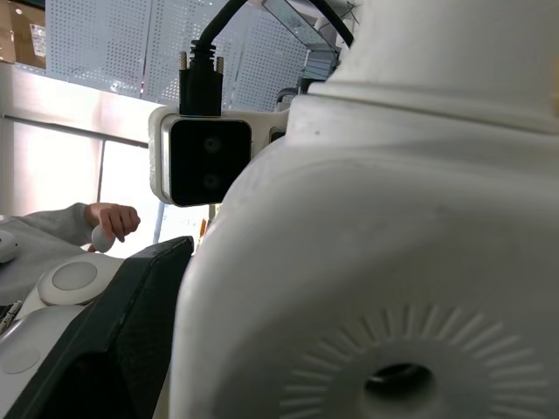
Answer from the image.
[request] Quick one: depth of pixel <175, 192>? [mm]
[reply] It's 161 millimeters away.
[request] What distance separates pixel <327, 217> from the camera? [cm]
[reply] 5.3 centimeters or so.
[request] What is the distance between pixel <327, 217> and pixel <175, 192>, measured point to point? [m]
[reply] Close to 0.123 meters.
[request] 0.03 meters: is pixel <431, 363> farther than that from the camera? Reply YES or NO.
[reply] YES
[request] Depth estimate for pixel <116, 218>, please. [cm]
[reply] Looks like 85.2 centimeters.
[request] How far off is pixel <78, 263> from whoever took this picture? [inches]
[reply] Close to 12.6 inches.
